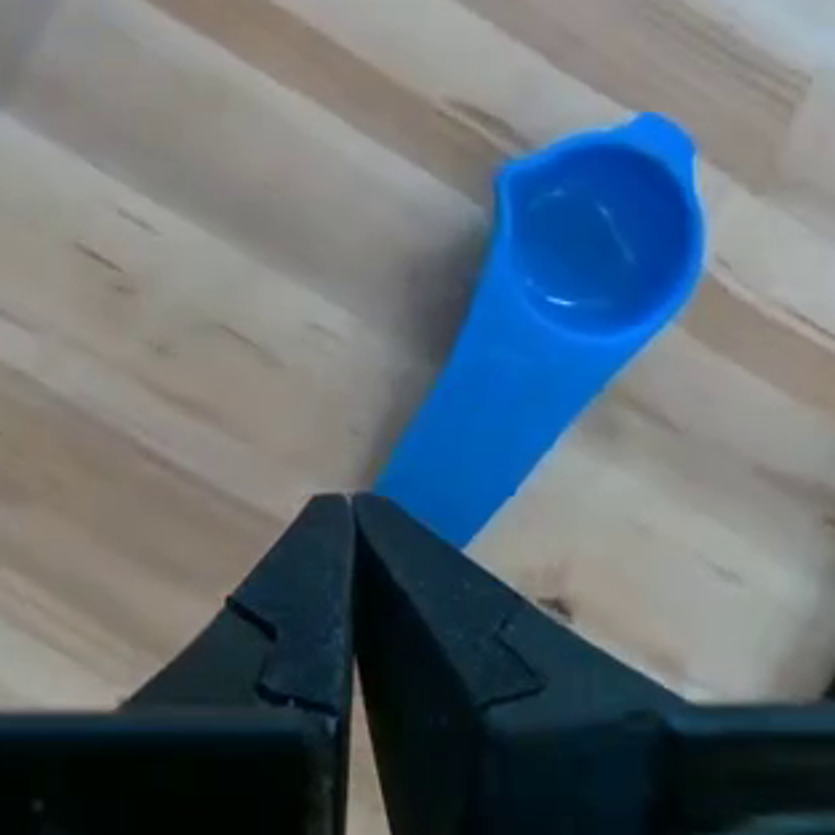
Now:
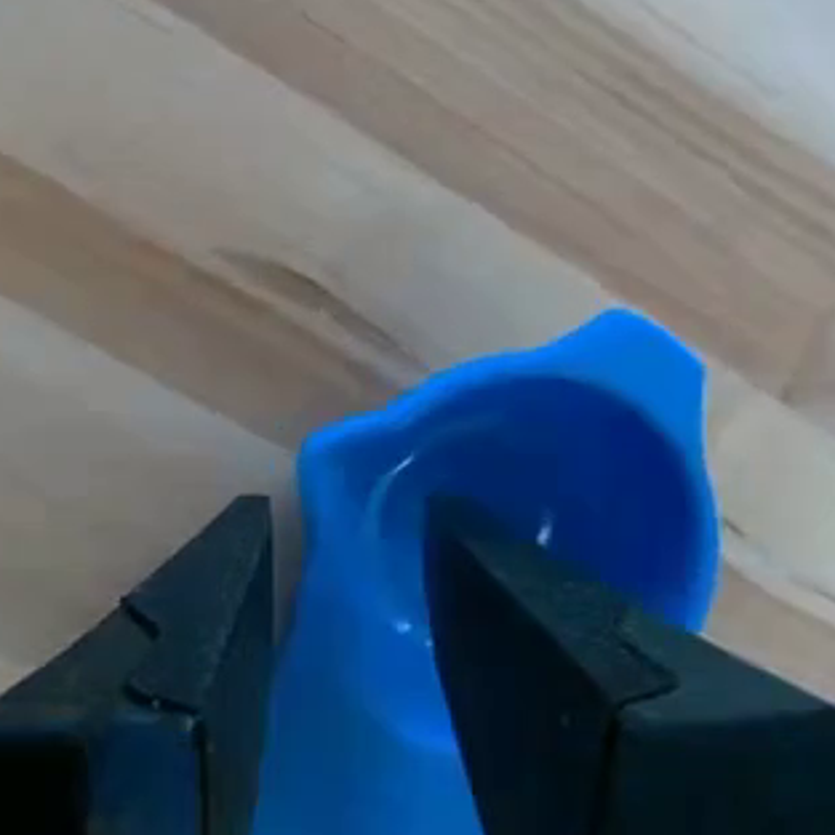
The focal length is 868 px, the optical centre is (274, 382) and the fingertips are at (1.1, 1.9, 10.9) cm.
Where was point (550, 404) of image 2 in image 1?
[613, 171]
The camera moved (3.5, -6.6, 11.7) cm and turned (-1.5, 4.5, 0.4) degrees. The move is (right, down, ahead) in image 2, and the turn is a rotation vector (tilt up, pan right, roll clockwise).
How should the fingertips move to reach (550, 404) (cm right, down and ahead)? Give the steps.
Match in image 1: (613, 171)
Lens distortion: small
Without the rotation = (613, 171) rotated by (1.5, -4.5, -0.4) degrees = (537, 151)
Parallax in y = 151 - 404 = -253 px
Pixels from centre = 151 - 382 = -231 px
Depth = (focal length * move down - pixels from centre * move ahead) / parallax = (868 * (-6.6) - (-231) * 11.7) / (-253) = (-5728.8 - (-2702.7)) / (-253) = -3026.1 / (-253) = 12.0 cm
Right of the camera = (x - centre x) * depth / focal length = (550 - 274) * 12.0 / 868 = 3.8 cm
Down from the camera = (y - centre y) * depth / focal length = (404 - 382) * 12.0 / 868 = 0.3 cm
Offset = (right, down, depth) - fingertips = (3.8, 0.3, 12.0) - (1.1, 1.9, 10.9) = (2.7, -1.6, 1.1) cm
Between the fingers? no
